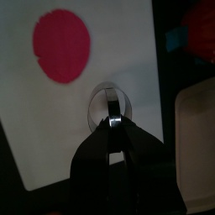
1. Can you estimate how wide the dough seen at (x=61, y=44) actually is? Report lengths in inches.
I'd put it at 3.1 inches.
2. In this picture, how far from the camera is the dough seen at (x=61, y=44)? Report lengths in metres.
It's roughly 0.185 metres from the lens.
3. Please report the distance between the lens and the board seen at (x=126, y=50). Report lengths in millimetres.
It's 198 millimetres away.
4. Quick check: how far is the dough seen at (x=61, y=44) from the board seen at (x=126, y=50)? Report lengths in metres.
Best guess: 0.094 metres.
